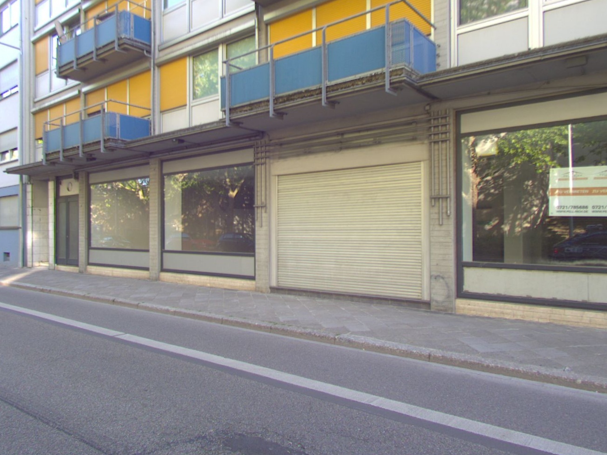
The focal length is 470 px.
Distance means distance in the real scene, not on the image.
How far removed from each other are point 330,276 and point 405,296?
5.23 ft

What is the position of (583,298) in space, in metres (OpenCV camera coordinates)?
(3.96, 0.98, 7.21)

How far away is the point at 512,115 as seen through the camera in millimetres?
7732

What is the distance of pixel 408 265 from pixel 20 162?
1592 cm

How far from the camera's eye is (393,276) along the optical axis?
888 centimetres

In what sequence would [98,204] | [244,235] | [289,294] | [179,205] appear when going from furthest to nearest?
1. [244,235]
2. [98,204]
3. [179,205]
4. [289,294]

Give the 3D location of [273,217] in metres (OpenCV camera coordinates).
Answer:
(-0.70, -0.23, 10.42)

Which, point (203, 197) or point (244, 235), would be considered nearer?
point (203, 197)

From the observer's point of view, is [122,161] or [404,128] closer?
[404,128]

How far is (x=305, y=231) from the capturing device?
996cm

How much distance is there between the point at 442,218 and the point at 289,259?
11.3 ft

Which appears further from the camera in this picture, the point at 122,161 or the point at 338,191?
the point at 122,161

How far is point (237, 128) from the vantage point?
32.9 feet

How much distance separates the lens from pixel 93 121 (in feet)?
39.7

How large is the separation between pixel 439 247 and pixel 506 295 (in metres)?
1.23

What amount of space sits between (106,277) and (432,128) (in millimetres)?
10829

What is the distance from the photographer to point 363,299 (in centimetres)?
913

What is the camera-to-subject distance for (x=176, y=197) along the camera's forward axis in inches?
518

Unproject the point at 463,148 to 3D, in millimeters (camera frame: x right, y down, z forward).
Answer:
(2678, -1303, 8252)

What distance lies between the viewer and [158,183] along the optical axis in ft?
41.8

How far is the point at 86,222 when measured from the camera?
15.0m

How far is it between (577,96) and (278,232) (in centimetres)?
581

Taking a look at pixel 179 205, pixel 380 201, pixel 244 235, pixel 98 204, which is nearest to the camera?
pixel 380 201
